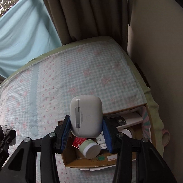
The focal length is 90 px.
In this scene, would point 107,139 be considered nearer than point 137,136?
Yes

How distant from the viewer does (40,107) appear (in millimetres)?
411

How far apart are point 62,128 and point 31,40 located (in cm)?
96.6

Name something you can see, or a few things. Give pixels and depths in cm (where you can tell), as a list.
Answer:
- open cardboard box [69,159]: 23.9 cm
- beige wall [169,70]
- pink ring [165,137]
- pale green jar [90,148]: 24.2 cm
- red packet [78,142]: 28.0 cm
- white rounded earbud case [86,116]: 10.0 cm

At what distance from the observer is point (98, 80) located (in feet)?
1.38

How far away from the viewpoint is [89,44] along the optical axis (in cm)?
53.7

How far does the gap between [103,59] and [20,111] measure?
2.023 feet

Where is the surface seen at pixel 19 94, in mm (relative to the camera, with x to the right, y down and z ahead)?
(-523, 16, 473)

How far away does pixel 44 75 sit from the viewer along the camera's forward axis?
49.8 cm

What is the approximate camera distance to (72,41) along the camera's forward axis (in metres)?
0.64

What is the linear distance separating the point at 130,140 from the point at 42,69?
619 mm

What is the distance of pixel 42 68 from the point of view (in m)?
0.52

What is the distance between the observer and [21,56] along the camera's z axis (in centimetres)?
70.3

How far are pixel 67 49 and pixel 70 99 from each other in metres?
0.37

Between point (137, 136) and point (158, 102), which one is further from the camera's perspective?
point (158, 102)

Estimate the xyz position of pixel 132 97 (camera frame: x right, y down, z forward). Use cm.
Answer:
(18.4, 2.2, 35.8)

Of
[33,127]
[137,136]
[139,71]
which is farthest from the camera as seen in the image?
[139,71]

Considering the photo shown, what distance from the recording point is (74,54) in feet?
1.72
